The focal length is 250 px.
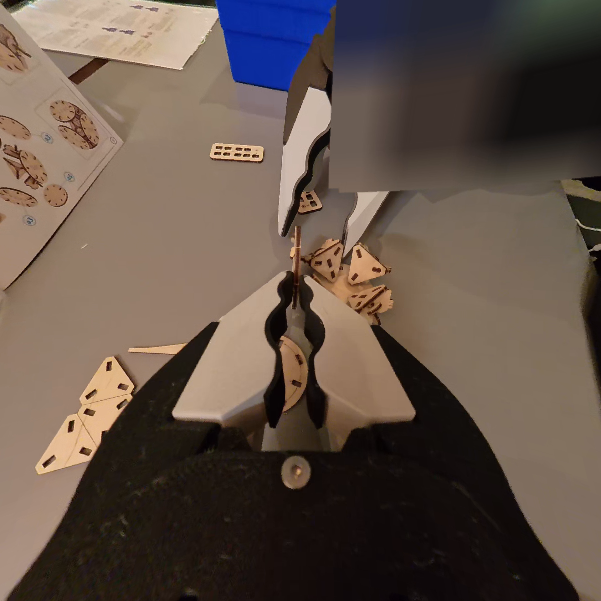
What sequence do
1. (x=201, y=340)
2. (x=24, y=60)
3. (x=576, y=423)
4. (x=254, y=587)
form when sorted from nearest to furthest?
(x=254, y=587) < (x=201, y=340) < (x=576, y=423) < (x=24, y=60)

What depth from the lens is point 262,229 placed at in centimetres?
22.3

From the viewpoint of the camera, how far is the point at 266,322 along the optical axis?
96 millimetres

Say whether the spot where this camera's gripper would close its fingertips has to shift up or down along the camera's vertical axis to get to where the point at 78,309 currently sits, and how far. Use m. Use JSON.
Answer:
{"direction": "down", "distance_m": 0.021}

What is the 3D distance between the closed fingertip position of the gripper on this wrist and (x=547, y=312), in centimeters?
20.9

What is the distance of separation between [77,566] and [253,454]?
0.030m

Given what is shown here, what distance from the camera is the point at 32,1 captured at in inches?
16.75

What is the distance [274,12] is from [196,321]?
332 millimetres

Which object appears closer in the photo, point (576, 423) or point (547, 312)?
point (576, 423)

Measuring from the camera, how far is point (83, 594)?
0.037m

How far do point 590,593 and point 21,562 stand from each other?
0.919 ft

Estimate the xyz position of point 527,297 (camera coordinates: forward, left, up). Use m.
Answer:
(0.210, -0.189, 0.002)

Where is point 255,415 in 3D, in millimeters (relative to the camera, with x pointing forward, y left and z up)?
(68, 12, -31)

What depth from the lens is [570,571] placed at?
0.132 metres

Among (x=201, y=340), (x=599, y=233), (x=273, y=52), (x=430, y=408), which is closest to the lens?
(x=430, y=408)

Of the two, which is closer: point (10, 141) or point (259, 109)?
point (10, 141)

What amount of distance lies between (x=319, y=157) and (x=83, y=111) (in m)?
0.221

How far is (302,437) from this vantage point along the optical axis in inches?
5.97

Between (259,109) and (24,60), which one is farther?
(259,109)

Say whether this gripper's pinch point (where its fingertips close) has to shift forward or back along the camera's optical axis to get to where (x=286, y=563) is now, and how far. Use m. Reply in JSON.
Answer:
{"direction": "back", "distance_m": 0.113}

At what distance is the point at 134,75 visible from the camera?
325 millimetres

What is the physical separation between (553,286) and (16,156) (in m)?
0.438

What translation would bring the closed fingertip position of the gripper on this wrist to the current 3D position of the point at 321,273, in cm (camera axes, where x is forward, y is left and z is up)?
(3.5, -1.6, 0.6)

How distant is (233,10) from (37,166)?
25.6 centimetres

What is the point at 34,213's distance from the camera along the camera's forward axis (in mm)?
193

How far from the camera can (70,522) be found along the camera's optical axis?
4.6 cm

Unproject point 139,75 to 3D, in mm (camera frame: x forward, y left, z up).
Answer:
(326, 208, 290)
